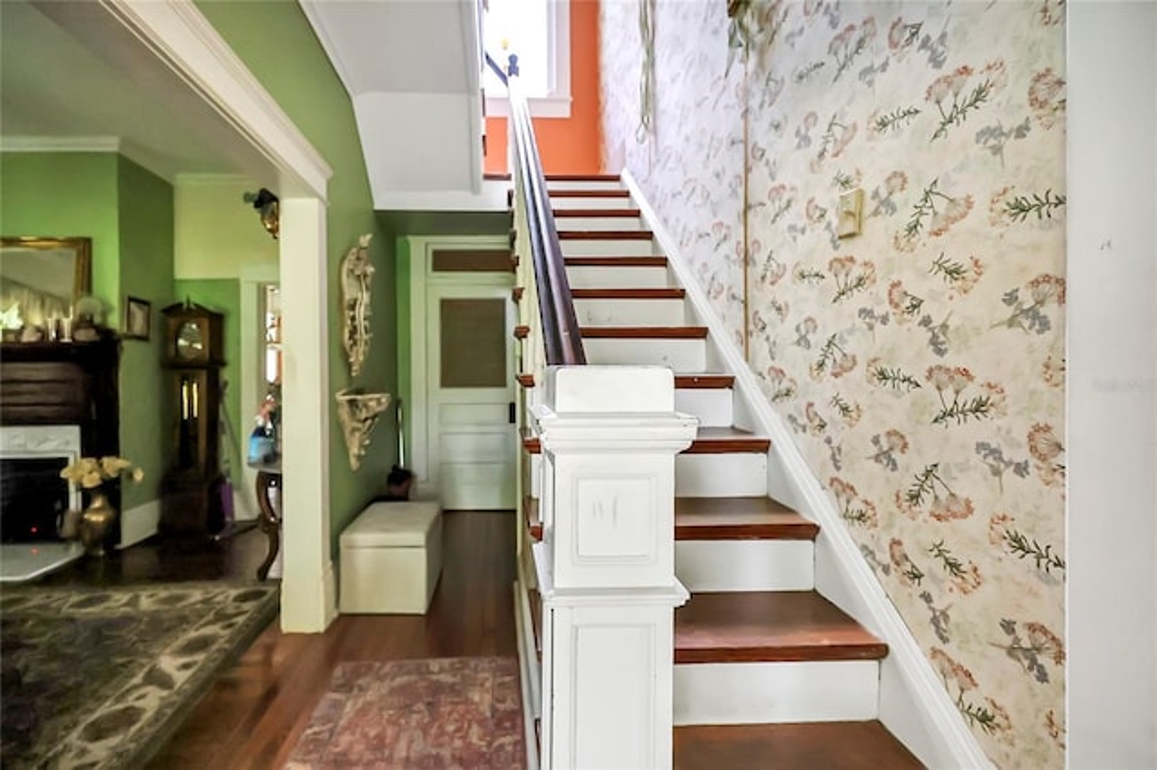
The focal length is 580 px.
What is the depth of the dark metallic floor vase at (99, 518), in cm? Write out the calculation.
Edges: (105, 493), (86, 552)
Actual size ≈ 35.5 cm
Size in the image = √((105 − 86)² + (552 − 493)²) = 62 px
Distance = focal length × actual size ÷ size in the image = 580 × 35.5 ÷ 62 = 332.1 cm
